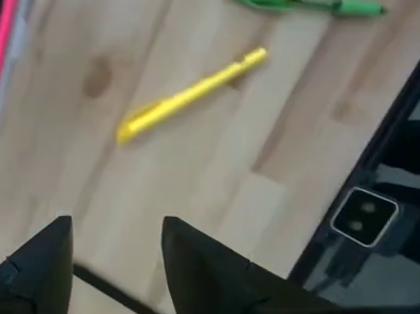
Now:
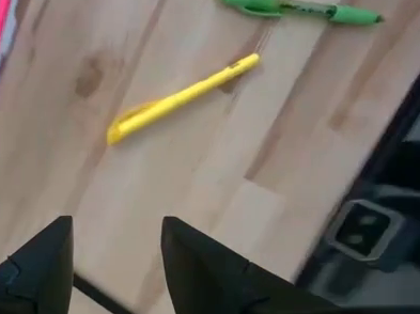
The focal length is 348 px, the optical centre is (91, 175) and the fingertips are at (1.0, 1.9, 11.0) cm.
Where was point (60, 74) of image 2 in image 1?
[69, 75]
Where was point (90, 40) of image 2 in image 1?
[98, 39]
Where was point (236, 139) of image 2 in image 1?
[243, 133]
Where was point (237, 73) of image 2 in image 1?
[246, 68]
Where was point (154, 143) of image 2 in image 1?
[163, 141]
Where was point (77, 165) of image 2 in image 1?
[88, 166]
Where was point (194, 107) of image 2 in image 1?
[203, 103]
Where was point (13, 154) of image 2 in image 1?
[23, 158]
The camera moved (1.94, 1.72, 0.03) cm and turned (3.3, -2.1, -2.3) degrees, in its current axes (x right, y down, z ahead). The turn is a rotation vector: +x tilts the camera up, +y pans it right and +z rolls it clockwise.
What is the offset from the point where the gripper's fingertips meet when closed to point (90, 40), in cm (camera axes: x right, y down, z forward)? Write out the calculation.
Match in image 1: (98, 39)
Lens distortion: small
Without the rotation = (98, 39) rotated by (-3.3, 2.1, 2.3) degrees = (115, 62)
Disparity in x = 115 − 90 = 25 px
Pixels from centre = 115 − 91 = 24 px
Depth = (focal length × move right − pixels from centre × move ahead) ÷ disparity = (348 × 1.94 − 24 × 0.03) ÷ 25 = (675.12 − 0.72) ÷ 25 = 674.4 ÷ 25 = 27.0 cm
Right of the camera = (x − centre x) × depth ÷ focal length = (90 − 91) × 27.0 ÷ 348 = -0.1 cm
Down from the camera = (y − centre y) × depth ÷ focal length = (40 − 175) × 27.0 ÷ 348 = -10.5 cm
Offset = (right, down, depth) − fingertips = (-0.1, -10.5, 27.0) − (1.0, 1.9, 11.0) = (-1.1, -12.4, 16.0) cm
Would closing now pinch that exact spot? no
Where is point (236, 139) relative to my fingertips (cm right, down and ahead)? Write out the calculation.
Match in image 1: (243, 133)
Lens distortion: small
Without the rotation = (243, 133) rotated by (-3.3, 2.1, 2.3) degrees = (259, 159)
Disparity in x = 259 − 236 = 23 px
Pixels from centre = 259 − 91 = 168 px
Depth = (focal length × move right − pixels from centre × move ahead) ÷ disparity = (348 × 1.94 − 168 × 0.03) ÷ 23 = (675.12 − 5.04) ÷ 23 = 670.08 ÷ 23 = 29.1 cm
Right of the camera ≈ 12.3 cm
Down from the camera ≈ -3.0 cm
Offset = (right, down, depth) − fingertips = (12.3, -3.0, 29.1) − (1.0, 1.9, 11.0) = (11.3, -4.9, 18.1) cm
Would closing now pinch that exact spot? no
